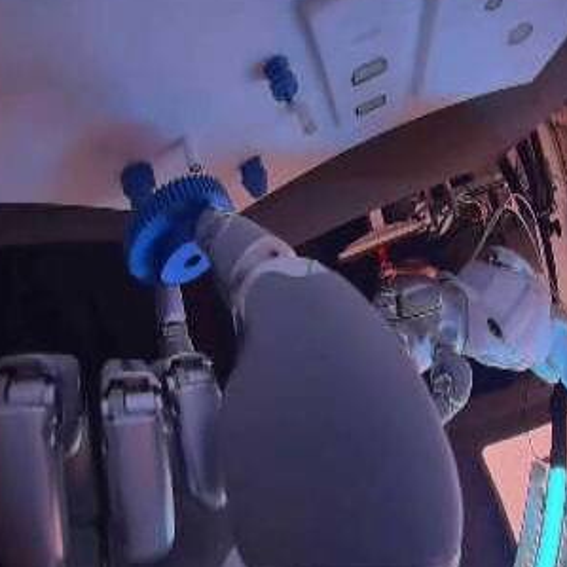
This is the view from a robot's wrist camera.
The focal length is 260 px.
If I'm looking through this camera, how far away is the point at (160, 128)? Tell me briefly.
Maybe 122 mm.
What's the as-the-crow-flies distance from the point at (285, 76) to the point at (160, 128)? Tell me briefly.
I get 69 mm.
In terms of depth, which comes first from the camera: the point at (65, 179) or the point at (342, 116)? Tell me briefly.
The point at (65, 179) is closest.
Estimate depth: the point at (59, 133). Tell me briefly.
It's 82 mm away.
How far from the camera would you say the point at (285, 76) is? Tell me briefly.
Looks like 118 mm.
